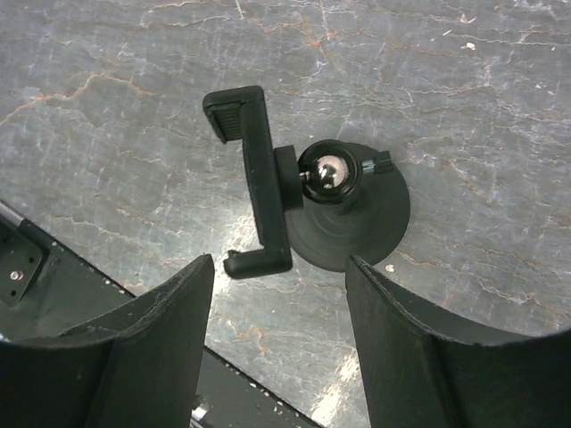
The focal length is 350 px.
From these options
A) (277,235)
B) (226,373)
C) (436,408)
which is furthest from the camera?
(226,373)

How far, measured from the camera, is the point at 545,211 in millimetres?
278

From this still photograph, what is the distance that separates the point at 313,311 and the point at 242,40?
26.5 centimetres

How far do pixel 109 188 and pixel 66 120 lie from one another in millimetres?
93

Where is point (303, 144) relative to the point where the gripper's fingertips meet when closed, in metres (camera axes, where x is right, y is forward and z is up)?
(0.020, 0.171, 0.086)

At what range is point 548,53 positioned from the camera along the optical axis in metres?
0.285

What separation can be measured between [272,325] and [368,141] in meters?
0.186

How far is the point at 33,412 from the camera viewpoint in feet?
0.153

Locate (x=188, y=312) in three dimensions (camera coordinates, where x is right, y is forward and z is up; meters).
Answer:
(-0.029, 0.106, -0.030)

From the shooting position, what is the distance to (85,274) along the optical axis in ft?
1.161

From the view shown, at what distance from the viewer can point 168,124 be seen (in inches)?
13.68

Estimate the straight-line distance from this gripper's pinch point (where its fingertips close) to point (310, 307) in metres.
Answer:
0.174

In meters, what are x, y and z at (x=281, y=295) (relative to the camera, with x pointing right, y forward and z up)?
(-0.002, 0.316, -0.073)

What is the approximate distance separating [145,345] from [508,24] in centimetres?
36.2

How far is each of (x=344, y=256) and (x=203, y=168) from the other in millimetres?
157

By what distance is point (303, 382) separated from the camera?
307mm

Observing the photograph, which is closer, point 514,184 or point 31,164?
point 514,184

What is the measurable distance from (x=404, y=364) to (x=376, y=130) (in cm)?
26.1

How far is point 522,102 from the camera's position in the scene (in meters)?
0.286

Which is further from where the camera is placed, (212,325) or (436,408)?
(212,325)

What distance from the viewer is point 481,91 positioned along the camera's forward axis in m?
0.293

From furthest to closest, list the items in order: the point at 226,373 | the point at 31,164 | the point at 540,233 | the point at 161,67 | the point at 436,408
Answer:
the point at 31,164
the point at 161,67
the point at 226,373
the point at 540,233
the point at 436,408

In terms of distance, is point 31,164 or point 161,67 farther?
point 31,164

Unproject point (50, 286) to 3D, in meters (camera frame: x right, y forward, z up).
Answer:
(-0.244, 0.360, -0.075)

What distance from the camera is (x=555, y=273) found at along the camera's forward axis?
27.4 centimetres

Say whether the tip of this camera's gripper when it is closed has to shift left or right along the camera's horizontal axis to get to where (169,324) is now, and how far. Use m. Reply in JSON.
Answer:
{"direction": "left", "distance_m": 0.028}

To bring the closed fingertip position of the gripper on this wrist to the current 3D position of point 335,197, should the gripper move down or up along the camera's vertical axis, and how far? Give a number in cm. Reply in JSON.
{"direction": "up", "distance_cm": 2.8}
